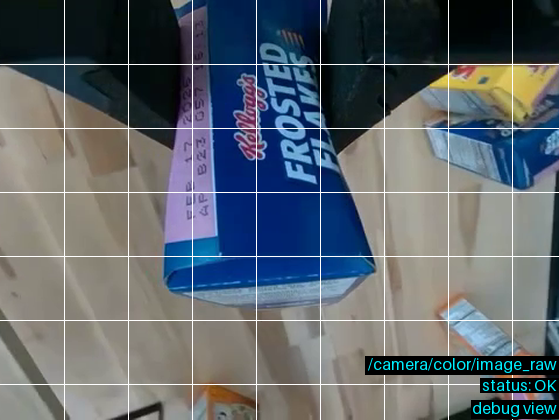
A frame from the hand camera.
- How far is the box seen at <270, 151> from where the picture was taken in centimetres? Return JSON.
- {"value_cm": 7.5}
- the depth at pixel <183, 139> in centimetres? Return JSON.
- {"value_cm": 8.1}
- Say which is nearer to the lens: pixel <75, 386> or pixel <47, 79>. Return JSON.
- {"value": "pixel <47, 79>"}
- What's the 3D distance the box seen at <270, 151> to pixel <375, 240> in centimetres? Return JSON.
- {"value_cm": 36.2}
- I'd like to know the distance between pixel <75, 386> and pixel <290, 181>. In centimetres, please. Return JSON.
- {"value_cm": 43.6}
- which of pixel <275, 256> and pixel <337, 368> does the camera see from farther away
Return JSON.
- {"value": "pixel <337, 368>"}
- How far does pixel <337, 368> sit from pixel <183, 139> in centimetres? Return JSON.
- {"value_cm": 45.3}
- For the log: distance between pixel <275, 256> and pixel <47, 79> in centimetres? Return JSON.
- {"value_cm": 4.9}
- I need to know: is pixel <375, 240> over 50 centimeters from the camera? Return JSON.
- {"value": false}
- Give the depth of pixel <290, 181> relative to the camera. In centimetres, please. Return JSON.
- {"value_cm": 7.4}
